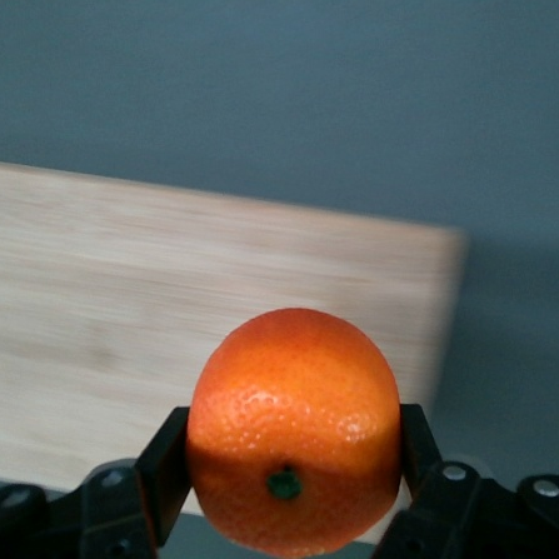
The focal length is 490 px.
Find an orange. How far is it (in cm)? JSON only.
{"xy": [293, 433], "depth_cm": 12.3}
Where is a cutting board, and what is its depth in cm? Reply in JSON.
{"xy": [88, 293], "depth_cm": 31.0}
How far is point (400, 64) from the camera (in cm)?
26.5
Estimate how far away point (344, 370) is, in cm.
13.2
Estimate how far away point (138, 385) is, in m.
0.327
